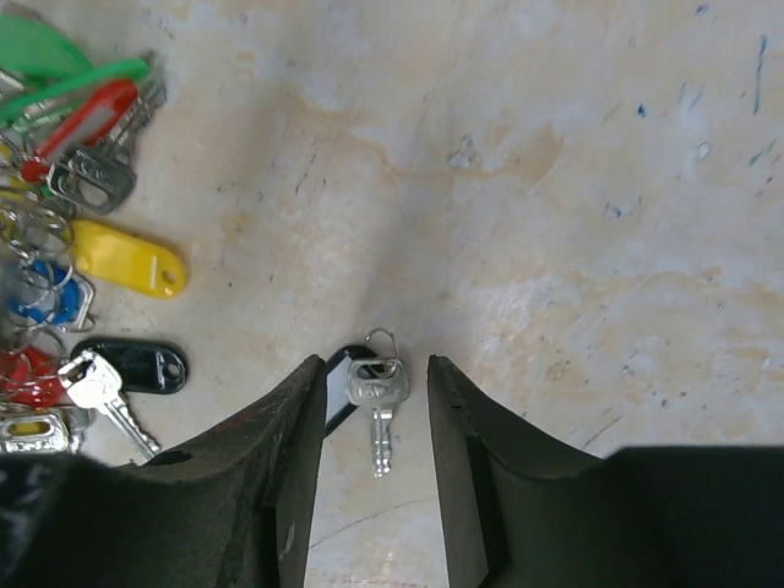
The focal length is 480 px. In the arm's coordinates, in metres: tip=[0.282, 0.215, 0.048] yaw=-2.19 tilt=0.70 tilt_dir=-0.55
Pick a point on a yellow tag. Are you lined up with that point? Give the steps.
Yellow tag: at (107, 254)
Going straight down, the gripper lands at: (386, 334)
Gap right in the picture ≈ -0.105 m
Gap up in the picture ≈ 0.031 m
Picture right, in the arm's axes = (cos(yaw), sin(yaw)) = (cos(-2.19), sin(-2.19)) = (-0.580, -0.814)
Picture up, in the arm's axes = (-sin(yaw), cos(yaw)) = (0.814, -0.580)
Move = gap right × picture right + gap up × picture up = -0.105 × (-0.580, -0.814) + 0.031 × (0.814, -0.580) = (0.086, 0.067) m
New position = tip + move = (0.282, 0.215) + (0.086, 0.067) = (0.368, 0.282) m
Length of the move = √(0.086² + 0.067²) = 0.109 m
Lined up (within 0.02 m)? 0.109 ≥ 0.02, so no
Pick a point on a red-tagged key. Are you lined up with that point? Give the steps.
Red-tagged key: at (93, 119)
Going straight down, the gripper lands at: (386, 334)
Gap right in the picture ≈ -0.098 m
Gap up in the picture ≈ 0.077 m
Picture right, in the arm's axes = (cos(yaw), sin(yaw)) = (cos(-2.19), sin(-2.19)) = (-0.580, -0.814)
Picture up, in the arm's axes = (-sin(yaw), cos(yaw)) = (0.814, -0.580)
Move = gap right × picture right + gap up × picture up = -0.098 × (-0.580, -0.814) + 0.077 × (0.814, -0.580) = (0.120, 0.035) m
New position = tip + move = (0.282, 0.215) + (0.120, 0.035) = (0.402, 0.250) m
Length of the move = √(0.120² + 0.035²) = 0.125 m
Lined up (within 0.02 m)? 0.125 ≥ 0.02, so no
